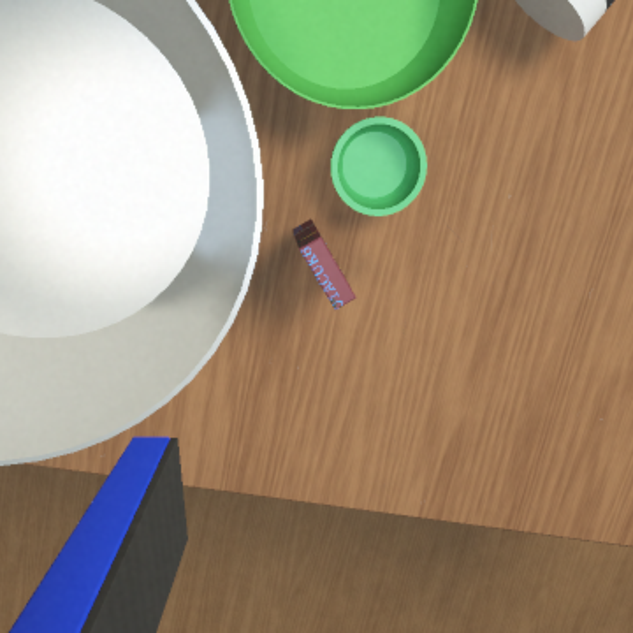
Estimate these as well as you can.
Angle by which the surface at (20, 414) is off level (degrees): 77
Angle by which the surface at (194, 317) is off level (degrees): 76
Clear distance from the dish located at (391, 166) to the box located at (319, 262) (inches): 0.8
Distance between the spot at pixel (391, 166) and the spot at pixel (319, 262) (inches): 3.2
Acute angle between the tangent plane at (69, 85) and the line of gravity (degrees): 90
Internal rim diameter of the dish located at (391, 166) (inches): 1.7
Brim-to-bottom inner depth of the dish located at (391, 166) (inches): 0.6
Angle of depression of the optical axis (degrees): 73
